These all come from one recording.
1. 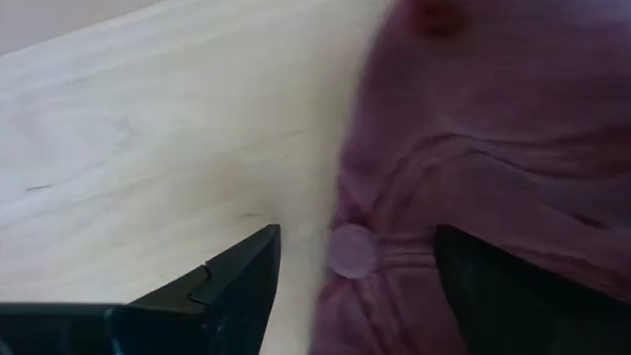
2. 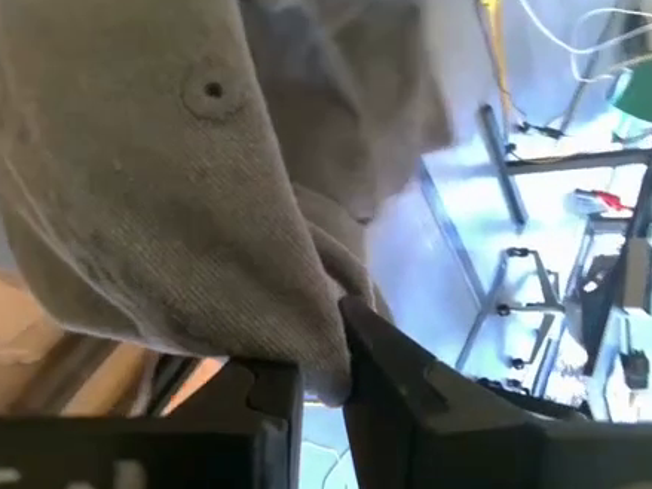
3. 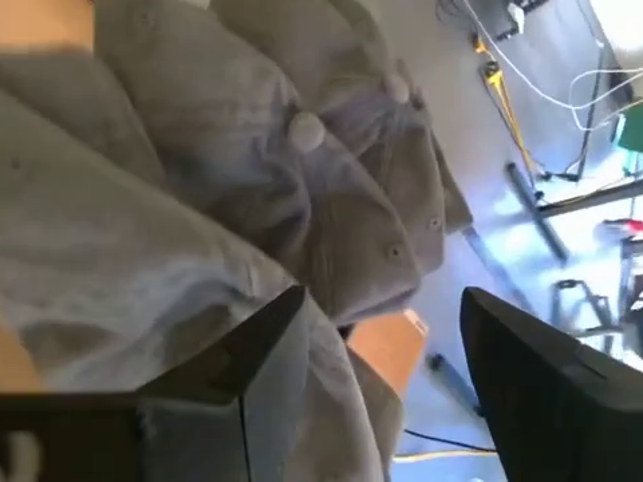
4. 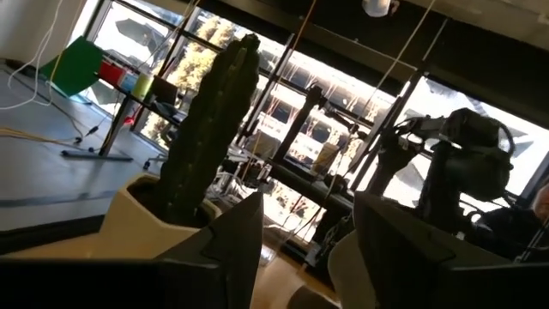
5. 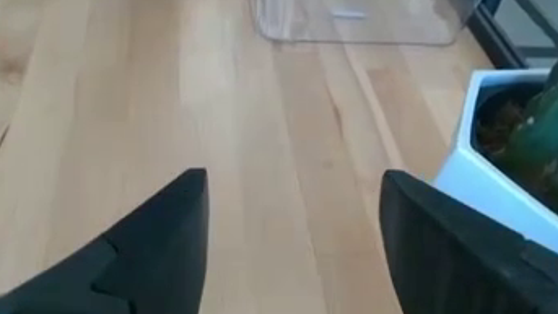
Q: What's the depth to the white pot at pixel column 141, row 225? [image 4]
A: 30.4cm.
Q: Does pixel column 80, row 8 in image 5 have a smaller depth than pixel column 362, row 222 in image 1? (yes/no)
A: No.
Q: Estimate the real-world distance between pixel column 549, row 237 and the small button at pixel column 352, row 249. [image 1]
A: 5.8cm.
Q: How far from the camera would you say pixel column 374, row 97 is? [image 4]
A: 326.5cm.
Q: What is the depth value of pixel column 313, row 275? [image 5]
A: 37.3cm.
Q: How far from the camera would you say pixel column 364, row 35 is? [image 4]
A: 315.9cm.
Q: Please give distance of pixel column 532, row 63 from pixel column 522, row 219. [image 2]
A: 92.3cm.
